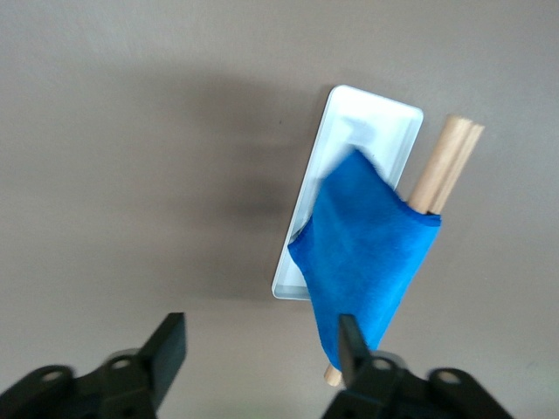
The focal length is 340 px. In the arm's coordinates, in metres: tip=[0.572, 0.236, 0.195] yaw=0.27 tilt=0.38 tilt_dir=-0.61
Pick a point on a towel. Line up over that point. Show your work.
Towel: pixel (367, 253)
Going straight down, the gripper lands at: (222, 205)
Offset right in the picture ≈ 0.099 m
Offset up in the picture ≈ -0.010 m
Picture right, in the arm's axes = (cos(yaw), sin(yaw)) = (cos(0.27), sin(0.27)) = (0.964, 0.267)
Picture up, in the arm's axes = (-sin(yaw), cos(yaw)) = (-0.267, 0.964)
Move = offset right × picture right + offset up × picture up = 0.099 × (0.964, 0.267) + (-0.010) × (-0.267, 0.964) = (0.098, 0.017) m
Target = tip + move = (0.572, 0.236) + (0.098, 0.017) = (0.670, 0.253) m
Length of the move = √(0.098² + 0.017²) = 0.099 m
Already lined up (within 0.02 m)? 0.099 ≥ 0.02, so no
